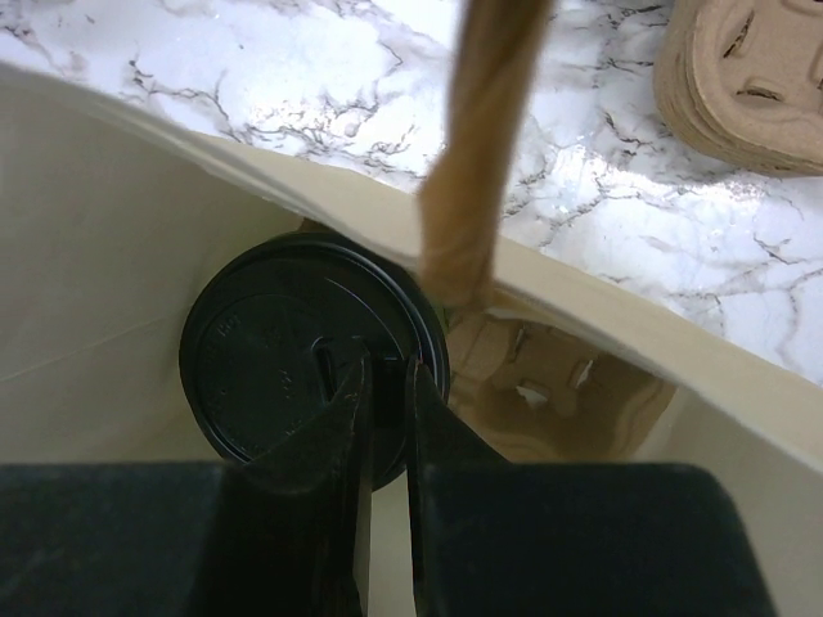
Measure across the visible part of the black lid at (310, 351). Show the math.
True span ≈ 8.5 cm
Edges: (185, 328), (447, 378)
Span in the image = √((447 − 185)² + (378 − 328)²) = 267 px
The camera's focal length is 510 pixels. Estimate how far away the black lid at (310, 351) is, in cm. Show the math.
Distance from the camera = focal length × true span ÷ span in the image = 510 × 8.5 ÷ 267 = 16.2 cm
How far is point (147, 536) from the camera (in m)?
0.031
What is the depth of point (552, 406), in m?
0.299
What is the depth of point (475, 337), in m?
0.285
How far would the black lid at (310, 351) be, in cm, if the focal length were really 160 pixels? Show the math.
Distance from the camera = focal length × true span ÷ span in the image = 160 × 8.5 ÷ 267 = 5.1 cm
